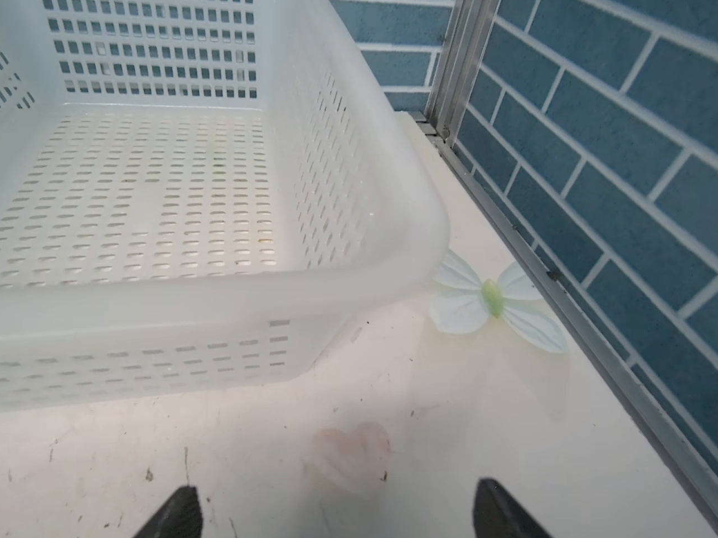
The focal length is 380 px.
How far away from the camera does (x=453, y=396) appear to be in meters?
0.203

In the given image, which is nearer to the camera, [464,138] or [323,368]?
[323,368]

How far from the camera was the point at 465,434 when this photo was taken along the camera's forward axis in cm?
18.9

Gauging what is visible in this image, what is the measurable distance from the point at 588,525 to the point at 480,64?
41.8 centimetres

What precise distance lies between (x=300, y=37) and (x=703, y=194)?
0.926 feet

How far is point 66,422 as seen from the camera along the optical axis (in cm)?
15.6

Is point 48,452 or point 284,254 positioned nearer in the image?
point 48,452

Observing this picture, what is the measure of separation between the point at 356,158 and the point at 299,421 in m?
0.118

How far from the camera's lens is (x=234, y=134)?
33.4cm

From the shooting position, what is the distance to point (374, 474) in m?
0.167

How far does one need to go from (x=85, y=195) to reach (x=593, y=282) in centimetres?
40.0

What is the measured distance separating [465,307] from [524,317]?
0.039 meters

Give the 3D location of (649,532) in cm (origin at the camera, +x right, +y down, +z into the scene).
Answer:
(13.1, 11.2, 17.5)

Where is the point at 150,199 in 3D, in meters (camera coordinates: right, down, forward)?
(-0.151, -0.047, 0.264)

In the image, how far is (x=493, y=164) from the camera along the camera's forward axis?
1.422ft

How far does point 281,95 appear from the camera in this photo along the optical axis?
1.019 ft

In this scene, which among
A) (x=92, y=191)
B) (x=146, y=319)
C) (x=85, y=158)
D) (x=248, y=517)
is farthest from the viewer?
(x=85, y=158)

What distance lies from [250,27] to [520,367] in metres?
0.300

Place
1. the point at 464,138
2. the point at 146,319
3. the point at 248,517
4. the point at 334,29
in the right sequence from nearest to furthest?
the point at 146,319
the point at 248,517
the point at 334,29
the point at 464,138

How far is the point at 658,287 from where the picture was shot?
284 millimetres

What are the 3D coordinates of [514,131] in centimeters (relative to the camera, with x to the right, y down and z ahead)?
(15.6, -13.0, 40.3)

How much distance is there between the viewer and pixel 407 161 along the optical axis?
0.150 meters

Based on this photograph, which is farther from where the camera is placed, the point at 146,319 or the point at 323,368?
the point at 323,368
